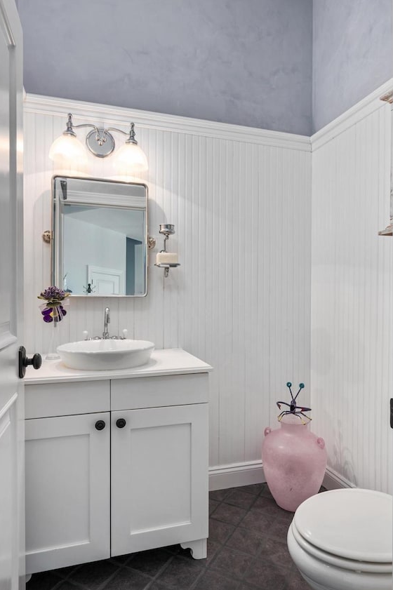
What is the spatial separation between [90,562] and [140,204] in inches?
65.8

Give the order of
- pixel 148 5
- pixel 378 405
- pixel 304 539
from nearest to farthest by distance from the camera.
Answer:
pixel 304 539 → pixel 378 405 → pixel 148 5

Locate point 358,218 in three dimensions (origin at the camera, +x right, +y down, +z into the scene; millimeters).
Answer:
(842, -397, 2109)

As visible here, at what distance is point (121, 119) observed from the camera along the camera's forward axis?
219cm

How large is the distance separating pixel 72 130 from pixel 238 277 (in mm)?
1170

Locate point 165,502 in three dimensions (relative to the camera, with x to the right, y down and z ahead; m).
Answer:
(-0.13, 0.87, 1.70)

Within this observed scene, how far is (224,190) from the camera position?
2.38 metres

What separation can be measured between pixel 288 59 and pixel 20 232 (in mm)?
2206

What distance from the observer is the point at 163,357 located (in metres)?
2.00

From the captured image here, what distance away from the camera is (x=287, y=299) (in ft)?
8.23

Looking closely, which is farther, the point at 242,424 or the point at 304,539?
the point at 242,424

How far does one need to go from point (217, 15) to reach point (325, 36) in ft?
2.20

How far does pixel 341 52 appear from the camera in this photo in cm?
234

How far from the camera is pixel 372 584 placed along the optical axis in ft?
3.49

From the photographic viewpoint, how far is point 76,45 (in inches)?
86.6

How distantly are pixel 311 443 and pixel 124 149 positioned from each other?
1.79 m

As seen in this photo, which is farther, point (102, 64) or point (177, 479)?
point (102, 64)

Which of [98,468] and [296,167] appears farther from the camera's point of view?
[296,167]

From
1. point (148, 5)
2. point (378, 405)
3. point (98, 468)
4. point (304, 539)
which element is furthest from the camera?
point (148, 5)

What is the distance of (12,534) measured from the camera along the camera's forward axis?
108 cm

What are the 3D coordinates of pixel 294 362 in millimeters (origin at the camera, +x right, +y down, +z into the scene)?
(612, 421, 2520)

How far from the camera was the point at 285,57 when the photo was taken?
2589 mm

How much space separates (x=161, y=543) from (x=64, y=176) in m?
1.75
